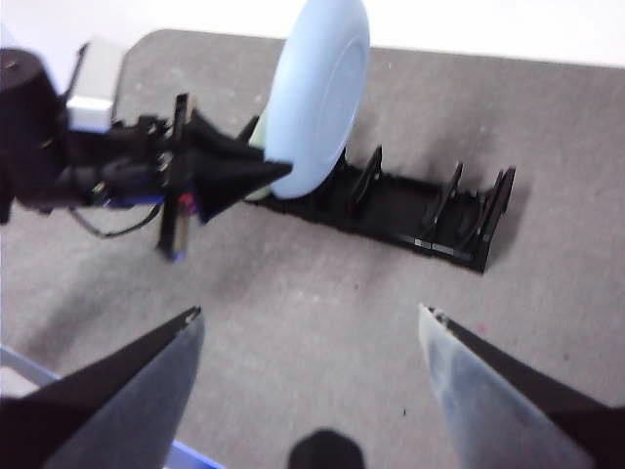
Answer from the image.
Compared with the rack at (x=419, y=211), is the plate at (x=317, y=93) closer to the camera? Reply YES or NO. YES
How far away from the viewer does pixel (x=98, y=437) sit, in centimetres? 7.6 centimetres from the camera.
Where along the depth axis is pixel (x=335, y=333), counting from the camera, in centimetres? 54.1 centimetres, roughly.
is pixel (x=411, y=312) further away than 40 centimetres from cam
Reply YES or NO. YES
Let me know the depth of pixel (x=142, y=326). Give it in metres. Roughly 0.597 metres from the viewpoint.
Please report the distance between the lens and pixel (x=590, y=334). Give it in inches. Roughly 19.1 inches.
